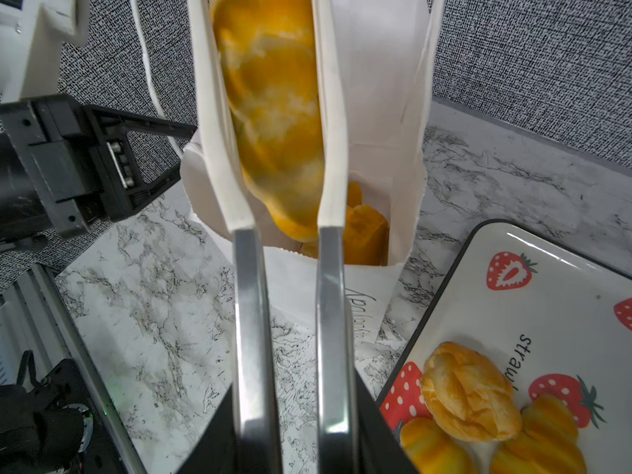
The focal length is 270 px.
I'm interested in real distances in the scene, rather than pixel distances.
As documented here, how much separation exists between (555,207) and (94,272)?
75.0 cm

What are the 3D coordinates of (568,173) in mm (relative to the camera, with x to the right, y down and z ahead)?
(379, -91, 420)

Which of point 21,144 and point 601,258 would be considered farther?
point 601,258

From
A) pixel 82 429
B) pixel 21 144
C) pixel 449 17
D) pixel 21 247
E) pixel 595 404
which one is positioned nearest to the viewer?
pixel 21 144

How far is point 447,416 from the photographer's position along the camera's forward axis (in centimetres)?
27.9

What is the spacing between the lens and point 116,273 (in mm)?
448

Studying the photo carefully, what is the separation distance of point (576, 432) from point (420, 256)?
0.215 meters

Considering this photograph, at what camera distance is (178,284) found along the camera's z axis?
42.4 centimetres

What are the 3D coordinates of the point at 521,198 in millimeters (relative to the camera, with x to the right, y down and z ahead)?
(305, -54, 412)

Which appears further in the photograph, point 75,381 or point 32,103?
point 75,381

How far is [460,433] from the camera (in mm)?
270

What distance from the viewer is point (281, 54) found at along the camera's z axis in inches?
3.93

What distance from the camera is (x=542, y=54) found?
406 mm

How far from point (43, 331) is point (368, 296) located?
56.0 cm

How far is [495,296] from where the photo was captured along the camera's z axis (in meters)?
0.356

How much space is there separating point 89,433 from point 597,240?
712 mm

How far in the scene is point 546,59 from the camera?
0.407 metres

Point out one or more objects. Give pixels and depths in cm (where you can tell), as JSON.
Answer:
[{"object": "strawberry tray", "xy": [548, 279], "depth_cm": 35.7}, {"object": "long loaf", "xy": [273, 135]}]
